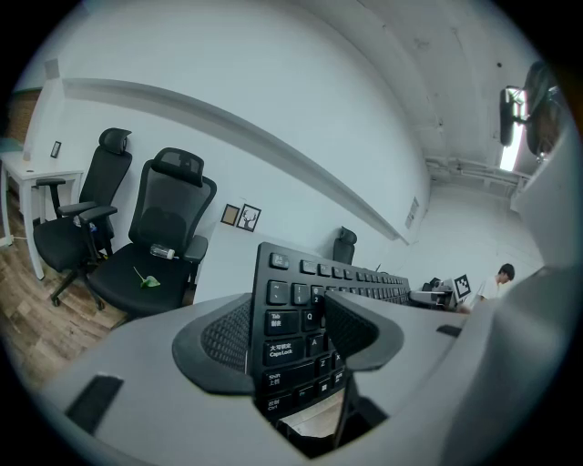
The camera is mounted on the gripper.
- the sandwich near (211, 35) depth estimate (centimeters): not in this picture
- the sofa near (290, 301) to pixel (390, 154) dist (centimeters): no sofa in view
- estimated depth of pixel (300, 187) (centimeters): 95
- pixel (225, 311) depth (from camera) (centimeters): 6
